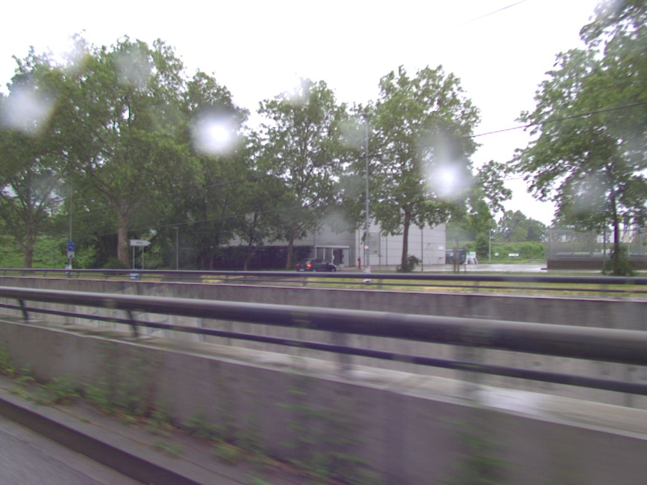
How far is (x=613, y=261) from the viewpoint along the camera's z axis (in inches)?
1626

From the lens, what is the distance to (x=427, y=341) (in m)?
11.2

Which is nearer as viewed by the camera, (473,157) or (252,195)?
(473,157)

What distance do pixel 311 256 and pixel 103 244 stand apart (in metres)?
31.6

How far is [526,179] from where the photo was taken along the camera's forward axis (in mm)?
38101

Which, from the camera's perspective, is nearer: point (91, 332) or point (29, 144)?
point (91, 332)

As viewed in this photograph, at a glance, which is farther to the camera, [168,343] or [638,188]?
[638,188]

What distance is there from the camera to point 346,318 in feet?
41.3

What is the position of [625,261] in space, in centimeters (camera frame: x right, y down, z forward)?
(1974, 118, 3405)

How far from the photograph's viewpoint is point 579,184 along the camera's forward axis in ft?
103

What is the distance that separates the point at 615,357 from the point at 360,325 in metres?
5.34

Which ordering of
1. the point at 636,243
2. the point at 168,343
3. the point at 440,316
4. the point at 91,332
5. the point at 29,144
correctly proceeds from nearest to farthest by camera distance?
the point at 440,316
the point at 168,343
the point at 91,332
the point at 29,144
the point at 636,243

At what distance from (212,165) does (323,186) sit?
17.1m

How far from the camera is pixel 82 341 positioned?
21.0m

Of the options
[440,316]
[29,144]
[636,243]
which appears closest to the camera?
[440,316]

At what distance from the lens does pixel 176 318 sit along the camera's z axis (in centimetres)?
1690

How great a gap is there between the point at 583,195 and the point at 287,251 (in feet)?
103

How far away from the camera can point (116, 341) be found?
63.1 ft

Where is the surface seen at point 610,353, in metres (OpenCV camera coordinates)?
(5.02, 1.90, 9.06)

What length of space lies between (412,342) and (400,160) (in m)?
30.0

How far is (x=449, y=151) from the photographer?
40.7 m

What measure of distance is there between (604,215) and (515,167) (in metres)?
6.68

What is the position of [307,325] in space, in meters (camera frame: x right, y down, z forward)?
(-0.41, 2.10, 13.37)
